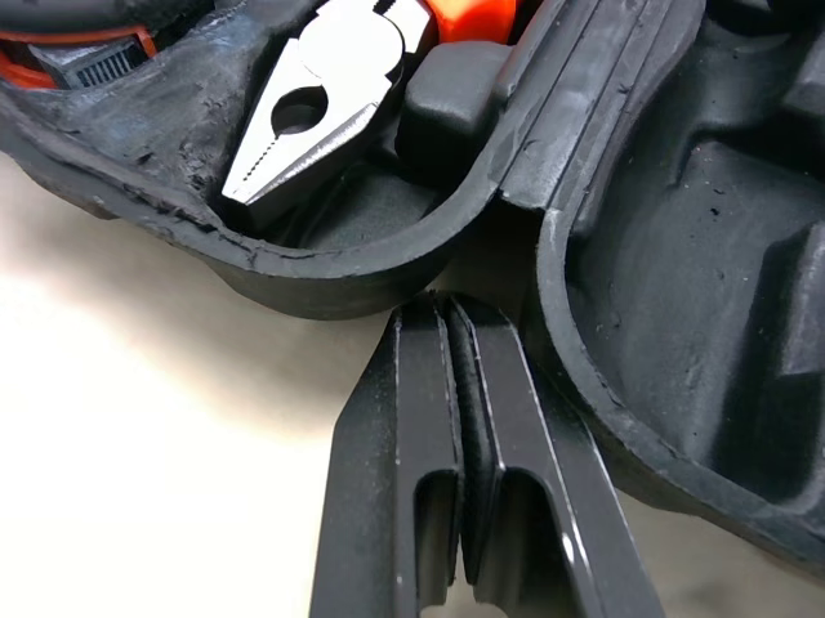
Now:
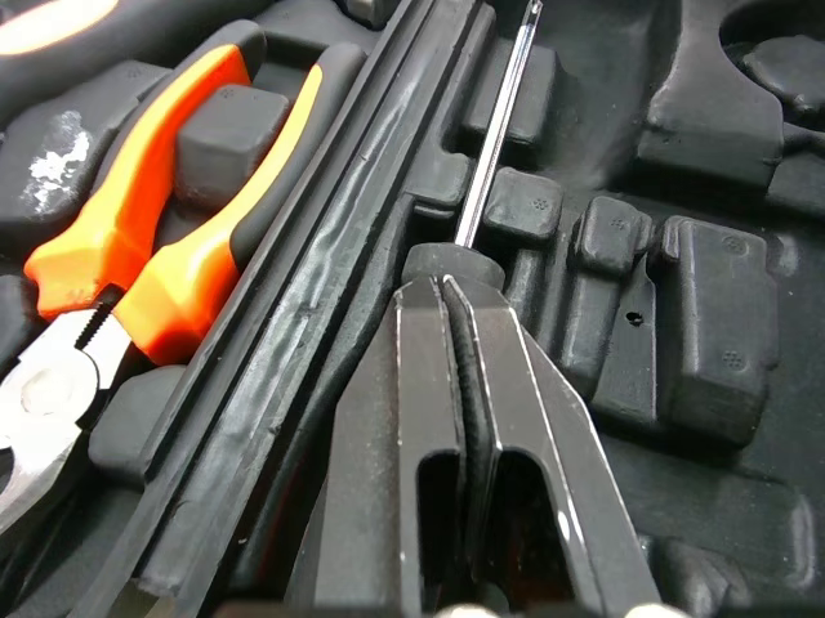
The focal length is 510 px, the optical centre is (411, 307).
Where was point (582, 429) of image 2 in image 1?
on the gripper
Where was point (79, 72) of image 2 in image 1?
out of view
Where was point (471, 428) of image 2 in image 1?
on the gripper
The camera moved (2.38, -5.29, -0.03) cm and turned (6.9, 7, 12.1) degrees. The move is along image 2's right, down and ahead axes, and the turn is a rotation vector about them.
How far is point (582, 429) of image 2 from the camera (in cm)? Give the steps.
In image 1: it moves with the camera, so can't triangulate
Depth by eye ≈ 6.1 cm
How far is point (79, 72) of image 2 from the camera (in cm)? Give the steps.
In image 1: out of view, so can't triangulate
Depth by eye ≈ 14.5 cm
